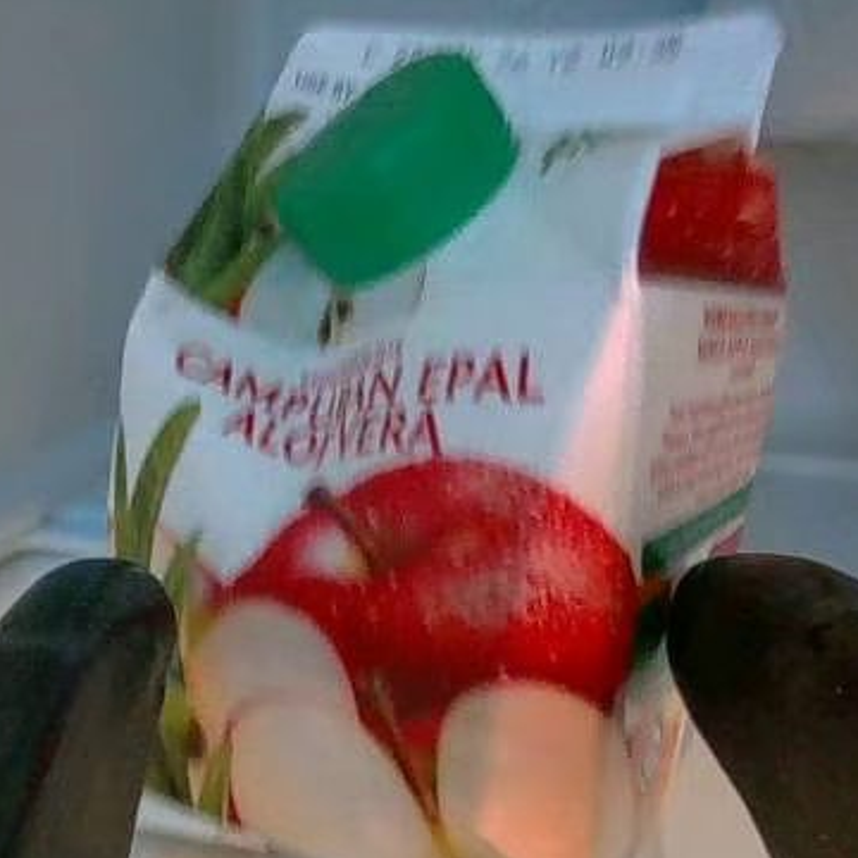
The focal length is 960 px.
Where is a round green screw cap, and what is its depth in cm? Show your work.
Location: (415, 158)
Endpoints: (301, 249), (493, 95)
Size in pixels = sqrt((493 - 301)^2 + (249 - 95)^2) = 246 px
Actual size: about 2.7 cm
Distance = focal length * actual size / size in pixels = 960 * 2.7 / 246 = 10.5 cm
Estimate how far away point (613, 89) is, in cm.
10.7
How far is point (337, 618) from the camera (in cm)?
9.9
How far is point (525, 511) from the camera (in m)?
0.09
